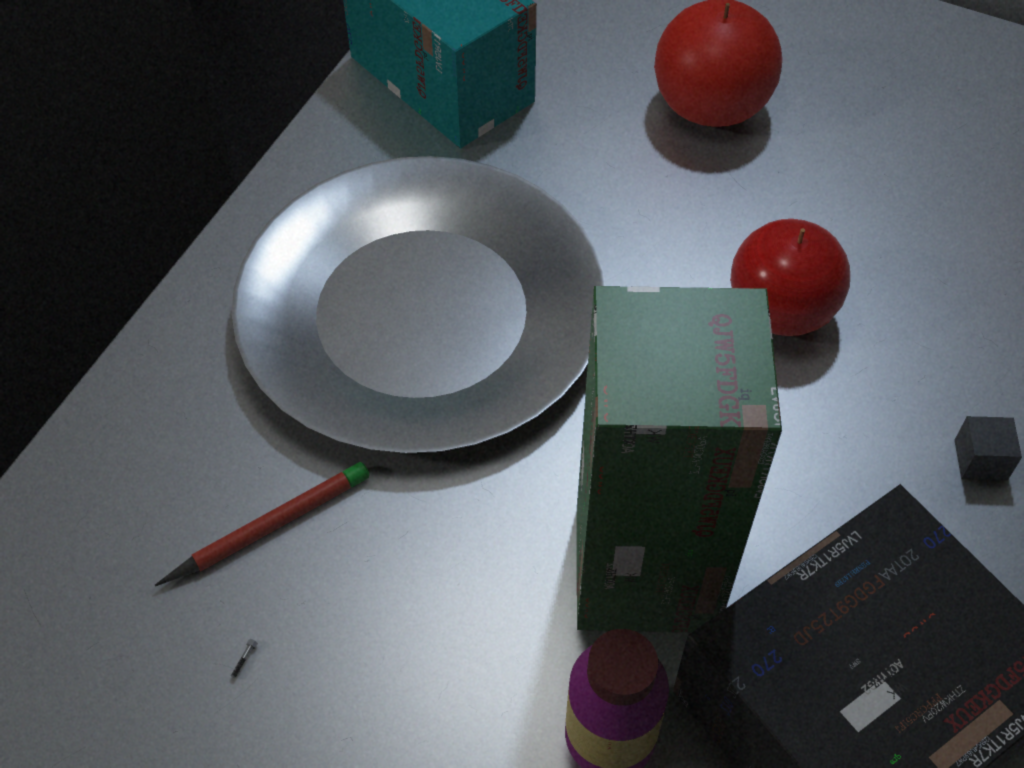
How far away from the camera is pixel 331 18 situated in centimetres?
196.6

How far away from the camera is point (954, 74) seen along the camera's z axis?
898 mm

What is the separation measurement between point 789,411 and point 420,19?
32.5cm

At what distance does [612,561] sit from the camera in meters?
0.606

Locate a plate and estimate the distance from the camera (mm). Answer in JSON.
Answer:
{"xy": [417, 304], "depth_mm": 784}

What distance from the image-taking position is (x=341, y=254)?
0.804 metres

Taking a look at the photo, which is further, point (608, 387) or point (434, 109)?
point (434, 109)

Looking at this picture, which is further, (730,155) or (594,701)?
(730,155)

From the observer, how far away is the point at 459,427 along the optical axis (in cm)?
72.1

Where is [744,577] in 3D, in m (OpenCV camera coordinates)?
(0.121, 0.101, 0.688)

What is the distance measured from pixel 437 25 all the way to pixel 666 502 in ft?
1.247

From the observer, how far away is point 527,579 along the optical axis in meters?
0.687

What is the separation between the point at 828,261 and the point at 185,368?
371mm

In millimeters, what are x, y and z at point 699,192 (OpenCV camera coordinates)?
(119, -122, 839)

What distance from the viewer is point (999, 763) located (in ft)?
1.975

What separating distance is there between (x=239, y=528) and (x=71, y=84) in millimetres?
690

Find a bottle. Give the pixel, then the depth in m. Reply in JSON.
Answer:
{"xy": [616, 702], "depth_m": 0.566}

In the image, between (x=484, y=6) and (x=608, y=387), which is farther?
(x=484, y=6)

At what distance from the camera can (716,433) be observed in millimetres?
512
